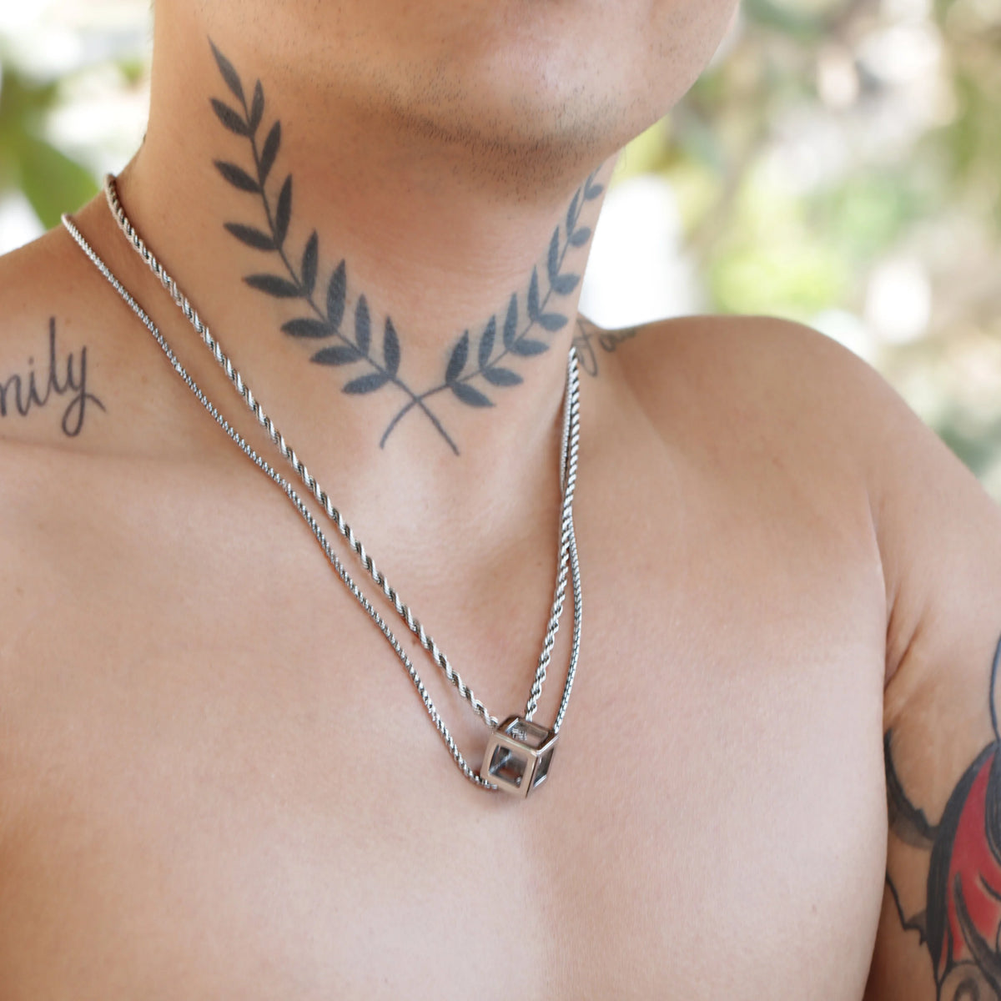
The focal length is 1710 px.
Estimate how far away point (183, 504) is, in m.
0.47
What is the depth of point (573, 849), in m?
0.47
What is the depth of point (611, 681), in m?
0.50
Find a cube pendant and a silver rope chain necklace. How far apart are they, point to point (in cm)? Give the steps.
Cube pendant: pixel (519, 756), depth ≈ 46.7 cm
Silver rope chain necklace: pixel (512, 736), depth ≈ 46.9 cm
Difference across the image ≈ 0.5 cm
Depth difference = 46.9 - 46.7 = 0.2 cm
Total distance = √(difference across the image² + depth difference²) = √(0.5² + 0.2²) = 0.5 cm
